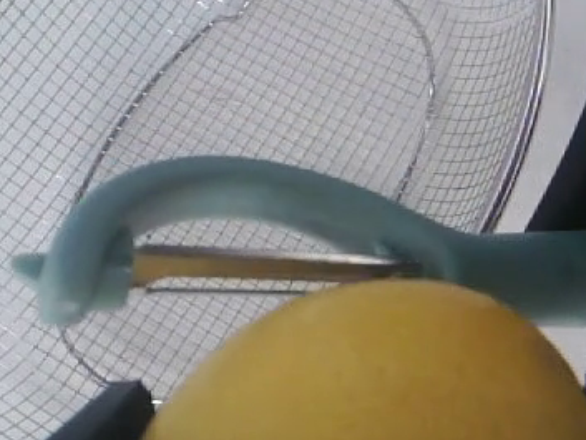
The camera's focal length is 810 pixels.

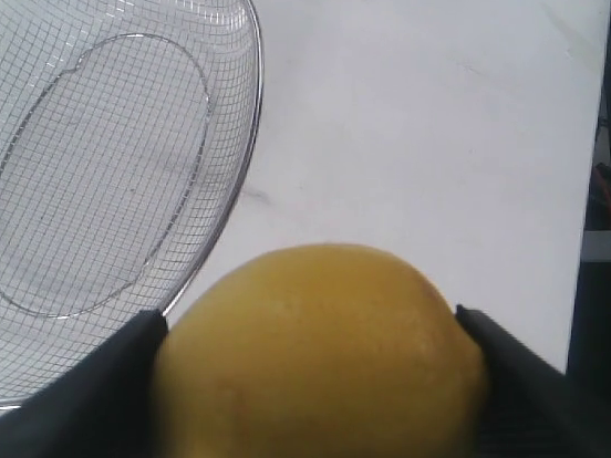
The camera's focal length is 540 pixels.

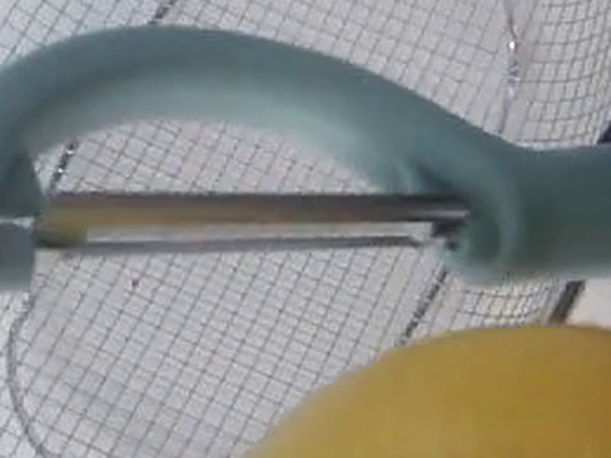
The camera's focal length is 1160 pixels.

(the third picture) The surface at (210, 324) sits 35.9 cm from the camera.
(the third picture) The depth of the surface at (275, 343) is 35.2 cm.
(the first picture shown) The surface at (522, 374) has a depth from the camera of 9.2 cm.
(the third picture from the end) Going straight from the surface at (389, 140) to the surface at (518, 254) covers 20.9 cm.
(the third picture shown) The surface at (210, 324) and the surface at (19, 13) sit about 11.3 cm from each other.
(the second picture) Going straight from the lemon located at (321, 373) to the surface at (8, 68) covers 37.8 cm.
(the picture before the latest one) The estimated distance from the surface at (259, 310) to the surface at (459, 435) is 3.8 cm.
